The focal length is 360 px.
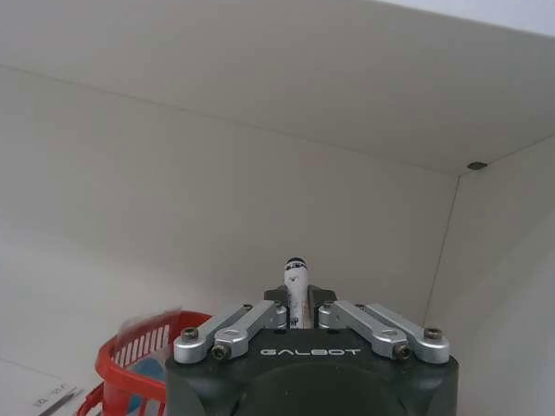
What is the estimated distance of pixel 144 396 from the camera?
204mm

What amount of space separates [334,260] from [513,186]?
0.179 m

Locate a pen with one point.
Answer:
(296,271)

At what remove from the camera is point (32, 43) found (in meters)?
0.329

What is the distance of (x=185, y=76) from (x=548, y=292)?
301mm

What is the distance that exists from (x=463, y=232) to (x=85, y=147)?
0.416 meters

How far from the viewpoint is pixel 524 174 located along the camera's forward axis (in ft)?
0.845

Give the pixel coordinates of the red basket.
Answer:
(127,369)

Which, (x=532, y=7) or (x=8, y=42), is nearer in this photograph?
(x=532, y=7)

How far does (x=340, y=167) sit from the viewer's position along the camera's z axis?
15.43 inches

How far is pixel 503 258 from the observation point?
256 mm

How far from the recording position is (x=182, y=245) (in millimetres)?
400

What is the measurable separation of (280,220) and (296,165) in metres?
0.063

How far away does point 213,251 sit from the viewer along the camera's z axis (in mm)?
396

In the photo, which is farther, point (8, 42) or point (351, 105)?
point (8, 42)

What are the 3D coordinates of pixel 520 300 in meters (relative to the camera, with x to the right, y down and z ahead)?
(0.152, 0.058, 0.223)

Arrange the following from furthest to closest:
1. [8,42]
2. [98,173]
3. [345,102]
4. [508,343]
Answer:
[98,173] → [8,42] → [345,102] → [508,343]

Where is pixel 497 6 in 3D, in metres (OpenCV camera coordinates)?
(0.094, -0.086, 0.155)

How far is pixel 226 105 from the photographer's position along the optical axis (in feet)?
1.164
